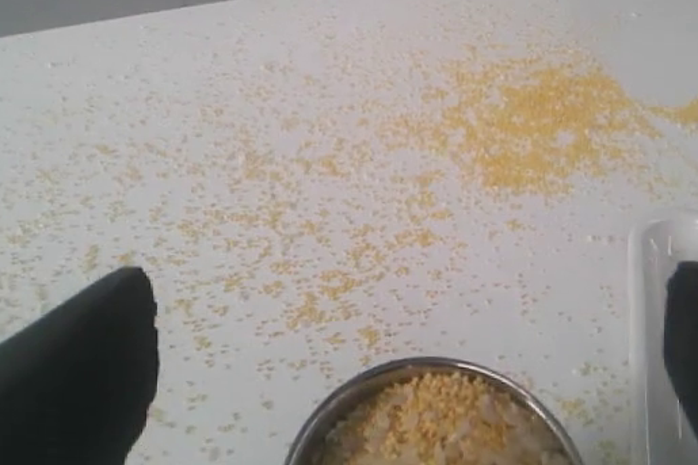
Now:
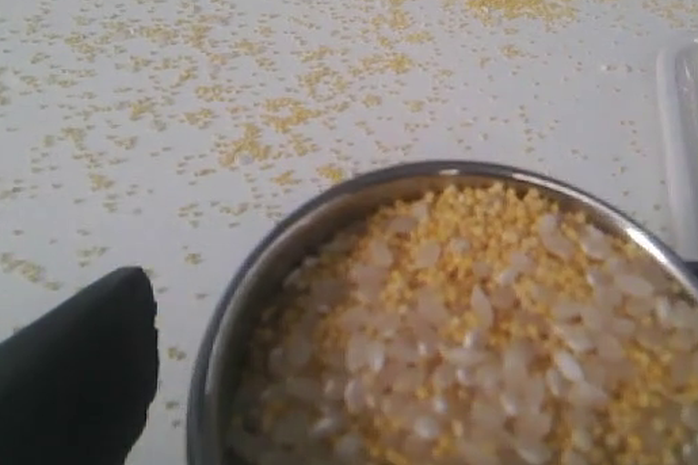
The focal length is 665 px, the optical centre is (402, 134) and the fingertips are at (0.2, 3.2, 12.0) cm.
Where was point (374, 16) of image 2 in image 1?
[407, 197]
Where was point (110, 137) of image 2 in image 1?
[209, 306]
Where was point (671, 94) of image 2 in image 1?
[638, 265]
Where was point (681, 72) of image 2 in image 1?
[648, 246]
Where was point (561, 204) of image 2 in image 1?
[496, 386]
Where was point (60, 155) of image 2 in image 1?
[174, 321]
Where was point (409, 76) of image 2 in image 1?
[432, 249]
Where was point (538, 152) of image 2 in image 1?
[531, 314]
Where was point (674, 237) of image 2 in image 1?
[630, 391]
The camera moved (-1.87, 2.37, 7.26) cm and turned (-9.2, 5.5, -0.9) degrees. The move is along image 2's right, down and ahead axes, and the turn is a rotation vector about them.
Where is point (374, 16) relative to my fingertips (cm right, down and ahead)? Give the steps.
Match in image 1: (407, 197)
Lens distortion: small
Corrected for the turn = (407, 197) rotated by (9.2, -5.5, 0.9) degrees = (343, 89)
Disparity in y = 89 - 16 = 73 px
Pixels from centre = 89 - 134 = -45 px
Depth = (focal length × move down - pixels from centre × move ahead) / disparity = (665 × 2.37 - (-45) × 7.26) / 73 = (1576.05 - (-326.7)) / 73 = 1902.75 / 73 = 26.1 cm
Right of the camera = (x - centre x) × depth / focal length = (374 - 402) × 26.1 / 665 = -1.1 cm
Down from the camera = (y - centre y) × depth / focal length = (16 - 134) × 26.1 / 665 = -4.6 cm
From the fingertips = (right, down, depth) - fingertips = (-1.1, -4.6, 26.1) - (0.2, 3.2, 12.0) = (-1.3, -7.8, 14.1) cm
Between the fingers? no
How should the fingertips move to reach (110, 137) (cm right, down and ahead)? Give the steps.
Match in image 1: (209, 306)
Lens distortion: small
Corrected for the turn = (209, 306) rotated by (9.2, -5.5, 0.9) degrees = (142, 196)
Disparity in y = 196 - 137 = 59 px
Pixels from centre = 196 - 134 = 62 px
Depth = (focal length × move down - pixels from centre × move ahead) / disparity = (665 × 2.37 - 62 × 7.26) / 59 = (1576.05 - 450.12) / 59 = 1125.93 / 59 = 19.1 cm
Right of the camera = (x - centre x) × depth / focal length = (110 - 402) × 19.1 / 665 = -8.4 cm
Down from the camera = (y - centre y) × depth / focal length = (137 - 134) × 19.1 / 665 = 0.1 cm
From the fingertips = (right, down, depth) - fingertips = (-8.4, 0.1, 19.1) - (0.2, 3.2, 12.0) = (-8.6, -3.1, 7.1) cm
Between the fingers? no
